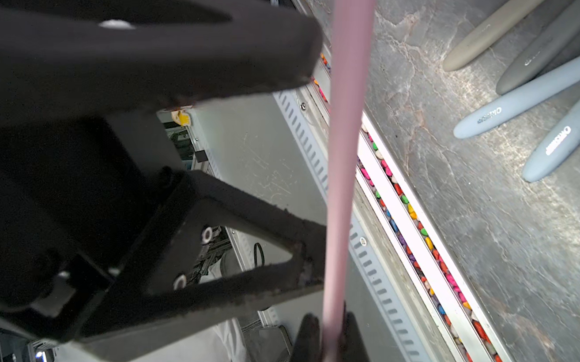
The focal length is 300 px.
<question>Which of these two is further from the camera: the point at (352, 338), the point at (517, 178)?</question>
<answer>The point at (517, 178)</answer>
<question>Which of these two is further from the camera: the point at (344, 348), the point at (223, 316)?</question>
<answer>The point at (223, 316)</answer>
<question>Which of these two is further from the camera: the point at (444, 246), the point at (556, 346)?</question>
<answer>The point at (444, 246)</answer>
